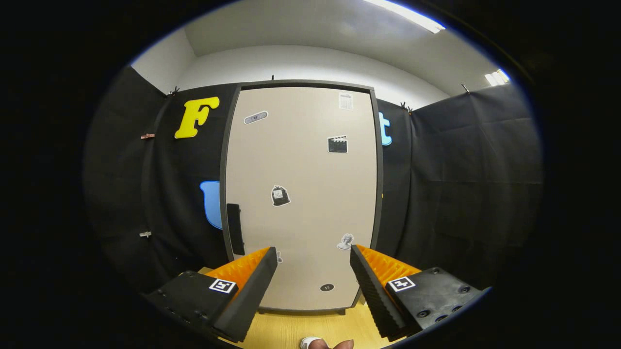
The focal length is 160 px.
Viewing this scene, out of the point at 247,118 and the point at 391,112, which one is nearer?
the point at 247,118

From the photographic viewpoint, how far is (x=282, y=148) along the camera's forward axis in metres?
0.341

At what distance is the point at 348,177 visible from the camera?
0.352 meters

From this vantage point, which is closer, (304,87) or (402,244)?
(304,87)

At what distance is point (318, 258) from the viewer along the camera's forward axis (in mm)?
359

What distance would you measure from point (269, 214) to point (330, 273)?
0.255 metres

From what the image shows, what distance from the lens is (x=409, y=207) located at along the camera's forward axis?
3.154 ft

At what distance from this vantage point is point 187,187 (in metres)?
0.721

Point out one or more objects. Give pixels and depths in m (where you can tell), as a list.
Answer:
- pale label (346,100): 0.345 m
- small grey bust sticker (346,241): 0.359 m
- clapperboard sticker (337,144): 0.348 m
- dark vertical handle (235,229): 0.333 m
- small oval sticker (255,118): 0.336 m
- black cloth wall (461,184)

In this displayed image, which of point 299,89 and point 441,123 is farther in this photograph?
point 441,123

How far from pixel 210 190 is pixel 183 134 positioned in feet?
1.603

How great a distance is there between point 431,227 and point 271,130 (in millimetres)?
1014

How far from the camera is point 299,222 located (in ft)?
1.146

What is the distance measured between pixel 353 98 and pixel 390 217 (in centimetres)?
94.5

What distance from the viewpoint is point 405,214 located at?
0.995 m

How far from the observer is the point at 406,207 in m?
0.992

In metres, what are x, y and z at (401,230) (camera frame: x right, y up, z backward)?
(0.639, -0.420, -0.998)

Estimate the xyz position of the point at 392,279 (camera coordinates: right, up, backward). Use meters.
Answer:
(0.052, -0.076, -0.077)
